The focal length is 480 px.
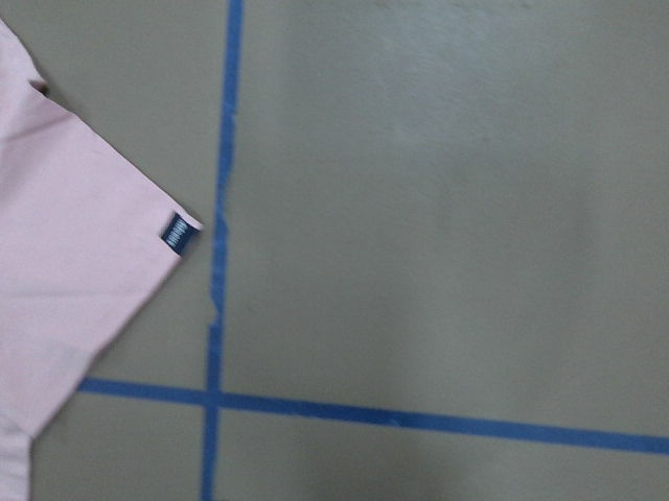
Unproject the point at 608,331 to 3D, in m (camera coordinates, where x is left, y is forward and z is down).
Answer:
(-0.155, 0.275, 0.047)

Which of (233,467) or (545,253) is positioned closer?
(545,253)

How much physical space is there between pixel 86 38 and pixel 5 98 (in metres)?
0.068

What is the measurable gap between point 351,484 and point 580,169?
230 millimetres

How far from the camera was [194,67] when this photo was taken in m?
0.305

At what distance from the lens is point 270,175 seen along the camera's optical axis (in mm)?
299

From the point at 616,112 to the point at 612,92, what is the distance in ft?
0.038

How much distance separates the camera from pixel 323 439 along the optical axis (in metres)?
0.293

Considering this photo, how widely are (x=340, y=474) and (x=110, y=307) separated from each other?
7.02 inches

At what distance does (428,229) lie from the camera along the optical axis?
28.7cm

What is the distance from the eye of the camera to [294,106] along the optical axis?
29.7cm

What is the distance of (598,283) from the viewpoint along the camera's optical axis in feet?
0.905

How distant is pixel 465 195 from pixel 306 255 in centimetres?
10.1

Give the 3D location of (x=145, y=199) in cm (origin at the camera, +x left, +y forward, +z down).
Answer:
(12.1, 30.8, -3.1)

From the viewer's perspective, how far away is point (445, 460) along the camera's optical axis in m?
0.285

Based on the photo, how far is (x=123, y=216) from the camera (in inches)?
12.18

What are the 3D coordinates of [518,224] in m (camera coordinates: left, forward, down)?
(-0.106, 0.281, -0.014)

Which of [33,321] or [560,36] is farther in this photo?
[33,321]

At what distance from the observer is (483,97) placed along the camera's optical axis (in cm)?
28.4

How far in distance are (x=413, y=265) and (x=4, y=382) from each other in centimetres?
27.5

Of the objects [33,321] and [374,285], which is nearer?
[374,285]
